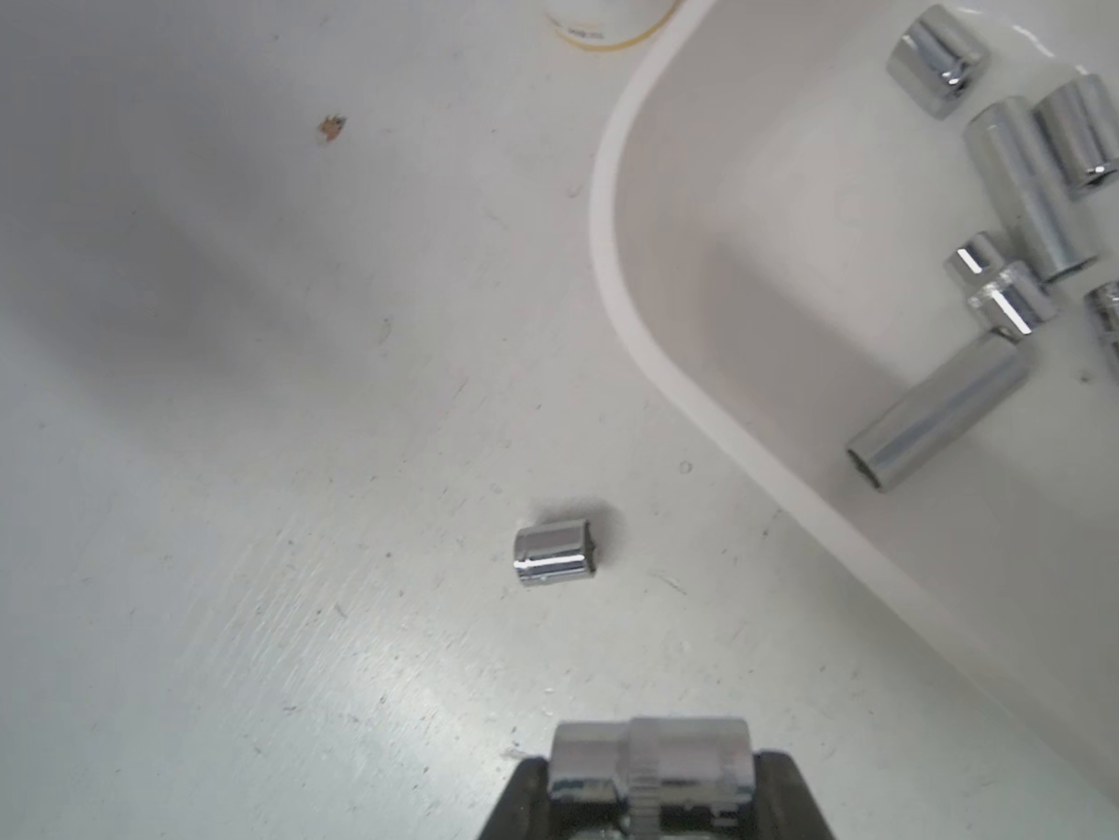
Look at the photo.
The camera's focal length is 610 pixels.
Width-wise, the small chrome socket at [939, 59] comes in at 1.0in.
The camera sees the small chrome socket at [939, 59] at a depth of 7.2in.
